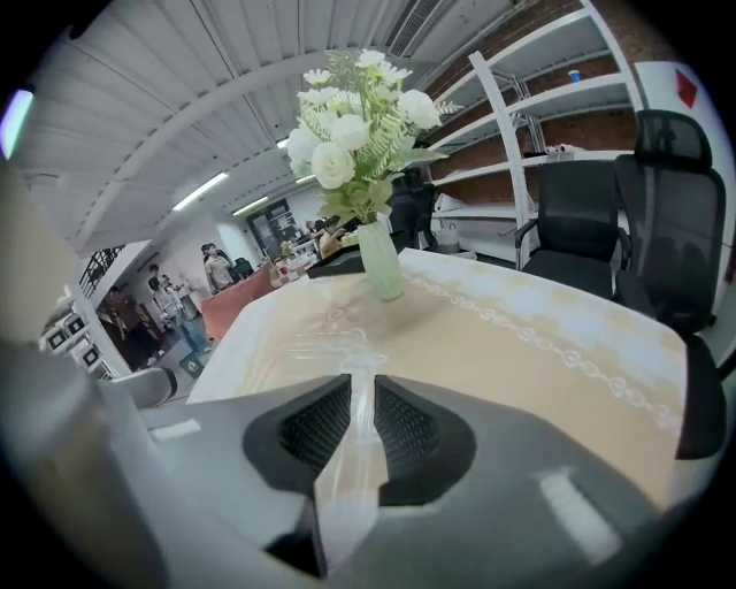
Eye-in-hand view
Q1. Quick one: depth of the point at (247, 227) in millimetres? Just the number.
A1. 5101

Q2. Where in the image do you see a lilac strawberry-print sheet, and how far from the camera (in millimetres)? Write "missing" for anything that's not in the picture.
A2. missing

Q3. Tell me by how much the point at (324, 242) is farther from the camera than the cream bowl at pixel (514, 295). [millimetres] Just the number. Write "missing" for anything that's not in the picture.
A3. missing

